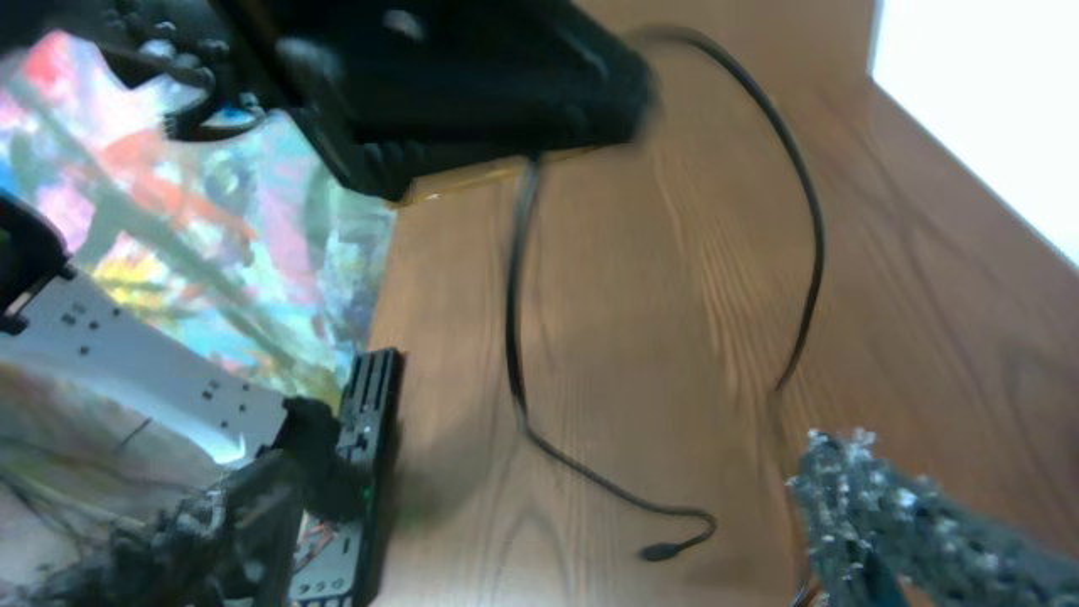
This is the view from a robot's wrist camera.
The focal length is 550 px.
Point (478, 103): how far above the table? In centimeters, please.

45.1 cm

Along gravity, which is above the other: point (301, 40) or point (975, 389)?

Point (301, 40)

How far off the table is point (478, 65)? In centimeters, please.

45.8 cm

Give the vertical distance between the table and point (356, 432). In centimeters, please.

3.0 cm

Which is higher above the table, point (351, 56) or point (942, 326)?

Point (351, 56)

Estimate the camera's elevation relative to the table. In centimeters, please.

50.9 cm

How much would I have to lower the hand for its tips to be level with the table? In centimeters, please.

42.0 cm

